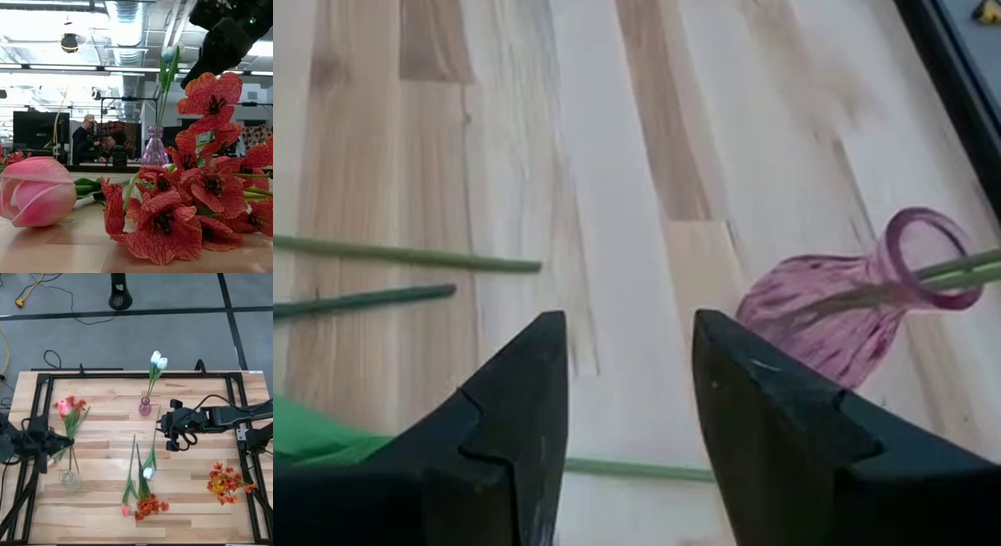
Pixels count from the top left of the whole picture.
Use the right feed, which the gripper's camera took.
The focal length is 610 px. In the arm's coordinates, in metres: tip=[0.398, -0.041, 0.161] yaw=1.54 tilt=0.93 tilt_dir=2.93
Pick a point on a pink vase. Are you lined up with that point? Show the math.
Pink vase: at (849, 308)
Spot straight below the gripper: (508, 485)
Gap right in the picture ~ 0.114 m
Gap up in the picture ~ 0.054 m
Picture right, in the arm's axes = (cos(yaw), sin(yaw)) = (cos(1.54), sin(1.54)) = (0.031, 1.000)
Picture up, in the arm's axes = (-sin(yaw), cos(yaw)) = (-1.000, 0.031)
Move = gap right * picture right + gap up * picture up = 0.114 * (0.031, 1.000) + 0.054 * (-1.000, 0.031) = (-0.050, 0.116) m
Goal = tip + move = (0.398, -0.041) + (-0.050, 0.116) = (0.348, 0.075) m
Length of the move = sqrt((-0.050)**2 + 0.116**2) = 0.126 m
Lined up (within 0.02 m)? 0.126 >= 0.02, so no
